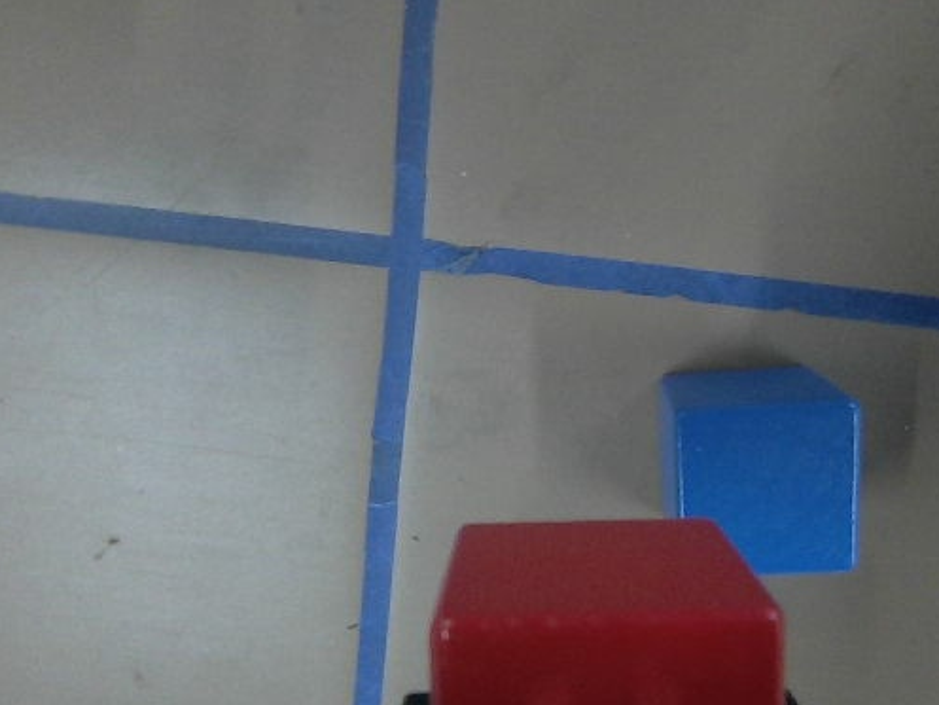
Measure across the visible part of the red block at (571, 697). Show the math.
Physical span: about 4.9 cm
Edge pixels: (434, 697), (782, 697)
Apparent span = 782 - 434 = 348 px
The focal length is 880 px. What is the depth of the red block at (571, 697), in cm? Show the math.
Depth = focal length * physical span / apparent span = 880 * 4.9 / 348 = 12.4 cm
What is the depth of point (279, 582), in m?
0.307
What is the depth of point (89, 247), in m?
0.282
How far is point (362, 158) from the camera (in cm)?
27.2
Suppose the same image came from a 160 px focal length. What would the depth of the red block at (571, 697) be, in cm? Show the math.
Depth = focal length * physical span / apparent span = 160 * 4.9 / 348 = 2.3 cm
